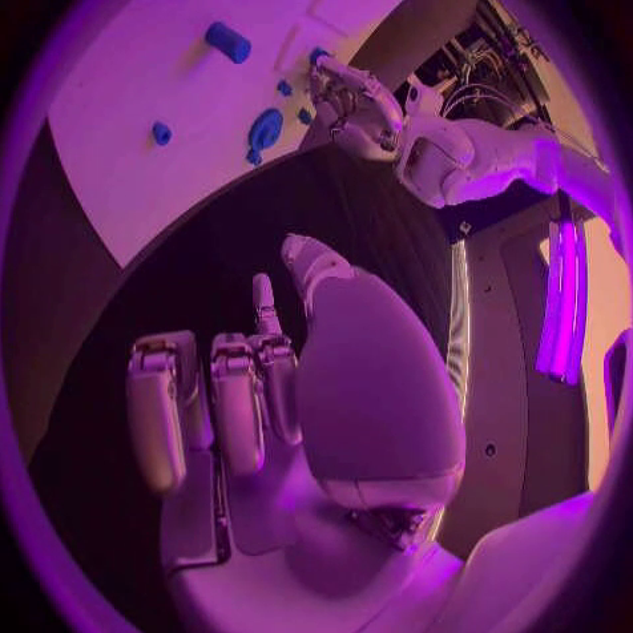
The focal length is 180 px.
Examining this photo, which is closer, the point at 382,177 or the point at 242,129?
the point at 242,129

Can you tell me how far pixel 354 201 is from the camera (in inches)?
39.79

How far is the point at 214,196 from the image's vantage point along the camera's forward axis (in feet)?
0.808

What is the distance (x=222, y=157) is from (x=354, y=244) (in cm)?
83.3

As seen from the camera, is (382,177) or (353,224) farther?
(382,177)

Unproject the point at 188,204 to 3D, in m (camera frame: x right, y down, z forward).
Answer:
(-0.185, -0.131, 0.201)

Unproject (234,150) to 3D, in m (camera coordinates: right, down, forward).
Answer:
(-0.116, -0.191, 0.201)

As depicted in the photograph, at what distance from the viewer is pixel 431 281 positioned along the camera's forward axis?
1.420 metres

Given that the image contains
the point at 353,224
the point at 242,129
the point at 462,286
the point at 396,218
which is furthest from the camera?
the point at 462,286

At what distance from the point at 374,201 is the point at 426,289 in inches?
28.15

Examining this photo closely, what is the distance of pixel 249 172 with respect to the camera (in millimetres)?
280

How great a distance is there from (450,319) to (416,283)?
0.713 meters

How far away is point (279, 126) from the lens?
8.39 inches

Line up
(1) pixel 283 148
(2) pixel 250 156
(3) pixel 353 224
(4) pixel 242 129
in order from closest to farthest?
1. (4) pixel 242 129
2. (2) pixel 250 156
3. (1) pixel 283 148
4. (3) pixel 353 224

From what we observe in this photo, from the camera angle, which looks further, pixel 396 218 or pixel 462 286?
pixel 462 286

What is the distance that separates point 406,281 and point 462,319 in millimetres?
930

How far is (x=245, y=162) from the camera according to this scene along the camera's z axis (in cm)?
24.5

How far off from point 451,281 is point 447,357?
809 mm

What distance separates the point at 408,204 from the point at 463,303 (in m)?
1.020

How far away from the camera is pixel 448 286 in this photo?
1680mm

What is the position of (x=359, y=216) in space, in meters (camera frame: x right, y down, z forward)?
(0.264, -0.488, 1.013)

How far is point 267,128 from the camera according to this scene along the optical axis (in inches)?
7.83

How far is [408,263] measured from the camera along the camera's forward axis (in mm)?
1238
